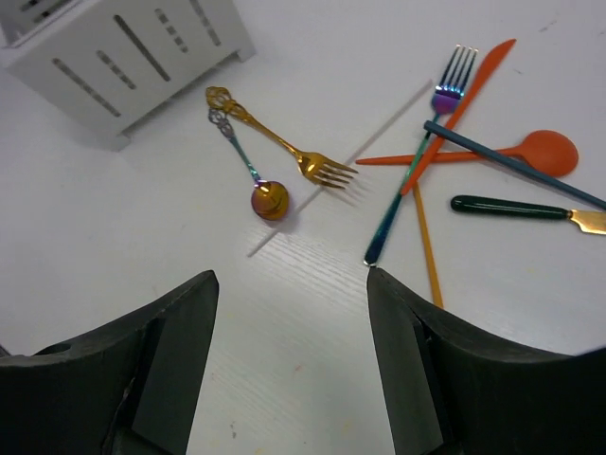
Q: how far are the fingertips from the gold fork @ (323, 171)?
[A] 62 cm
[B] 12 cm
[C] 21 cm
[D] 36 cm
C
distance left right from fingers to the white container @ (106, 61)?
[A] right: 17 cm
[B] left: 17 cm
B
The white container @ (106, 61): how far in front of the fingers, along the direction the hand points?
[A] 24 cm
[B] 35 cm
A
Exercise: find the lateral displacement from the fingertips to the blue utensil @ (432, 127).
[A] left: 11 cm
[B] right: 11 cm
B
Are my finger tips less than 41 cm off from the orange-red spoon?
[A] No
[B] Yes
B
